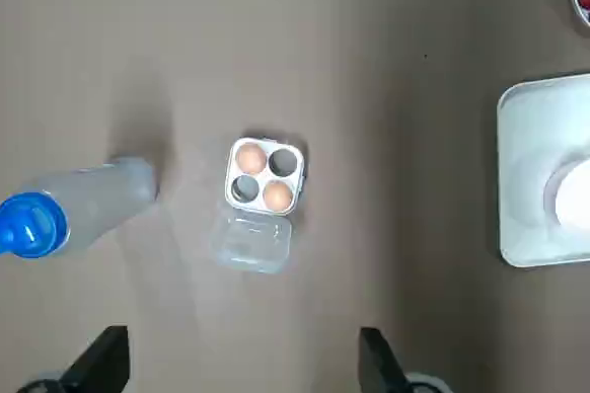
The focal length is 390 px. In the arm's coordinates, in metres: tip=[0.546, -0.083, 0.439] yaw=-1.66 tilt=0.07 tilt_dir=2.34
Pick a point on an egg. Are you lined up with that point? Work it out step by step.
Egg: at (250, 158)
Going straight down, the gripper lands at: (279, 191)
Error right in the image ≈ -0.040 m
Error up in the image ≈ 0.045 m
Image right, in the arm's axes = (cos(yaw), sin(yaw)) = (cos(-1.66), sin(-1.66)) = (-0.089, -0.996)
Image up, in the arm's axes = (-sin(yaw), cos(yaw)) = (0.996, -0.089)
Move = error right * image right + error up * image up = -0.040 * (-0.089, -0.996) + 0.045 * (0.996, -0.089) = (0.048, 0.036) m
Target = tip + move = (0.546, -0.083) + (0.048, 0.036) = (0.594, -0.047) m
Length of the move = sqrt(0.048^2 + 0.036^2) = 0.060 m
Lined up (within 0.02 m)? 0.060 >= 0.02, so no
